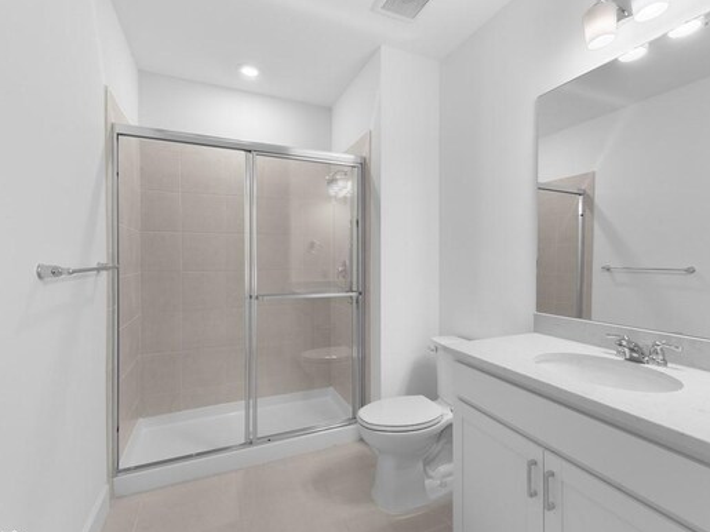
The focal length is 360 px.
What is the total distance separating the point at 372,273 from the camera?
239 cm

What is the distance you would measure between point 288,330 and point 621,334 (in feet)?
6.26

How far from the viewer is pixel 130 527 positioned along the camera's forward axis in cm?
166

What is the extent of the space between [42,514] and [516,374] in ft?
4.96

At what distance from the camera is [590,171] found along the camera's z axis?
1.48 metres

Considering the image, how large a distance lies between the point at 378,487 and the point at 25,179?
1.87m

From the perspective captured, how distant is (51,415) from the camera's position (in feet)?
3.90

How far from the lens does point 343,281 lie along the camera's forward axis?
99.7 inches

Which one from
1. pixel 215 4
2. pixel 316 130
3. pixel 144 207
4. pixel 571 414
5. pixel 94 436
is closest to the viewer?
pixel 571 414

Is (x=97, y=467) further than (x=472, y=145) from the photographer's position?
No

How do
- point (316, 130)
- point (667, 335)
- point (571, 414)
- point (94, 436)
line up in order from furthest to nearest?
point (316, 130) > point (94, 436) > point (667, 335) > point (571, 414)

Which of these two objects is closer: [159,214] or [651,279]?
[651,279]

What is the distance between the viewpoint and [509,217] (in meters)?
1.85

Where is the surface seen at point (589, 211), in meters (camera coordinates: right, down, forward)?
(1.01, -0.23, 1.48)

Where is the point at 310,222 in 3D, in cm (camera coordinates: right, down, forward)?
(-30, -30, 250)

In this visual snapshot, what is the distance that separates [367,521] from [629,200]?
70.2 inches

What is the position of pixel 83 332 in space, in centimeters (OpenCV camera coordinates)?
(-111, 27, 150)

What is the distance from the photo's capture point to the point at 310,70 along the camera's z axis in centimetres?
258

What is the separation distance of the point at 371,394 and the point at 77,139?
2.03 m

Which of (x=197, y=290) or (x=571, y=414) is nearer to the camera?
(x=571, y=414)

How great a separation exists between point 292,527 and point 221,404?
1.22 meters

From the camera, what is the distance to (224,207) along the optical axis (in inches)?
98.9

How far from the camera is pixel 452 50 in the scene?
7.43 ft
